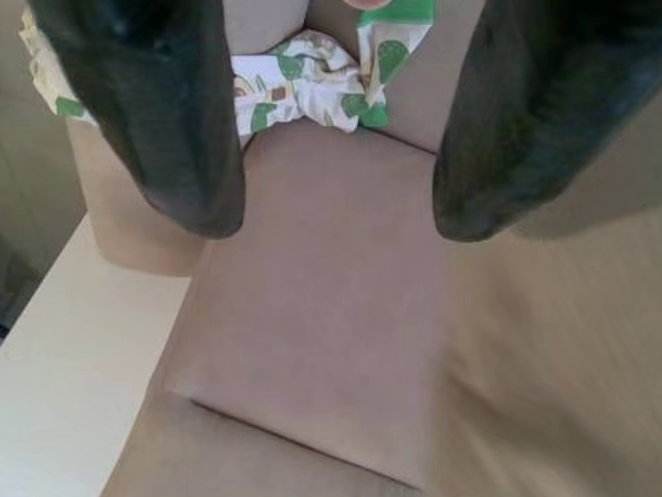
The camera is separated from the spot at pixel x=482, y=232 by 10 cm.
Measured point to point, the spot at pixel x=349, y=117 and the spot at pixel x=310, y=235 are 15 cm apart.
In camera coordinates, the spot at pixel x=310, y=235 has a depth of 69 cm.
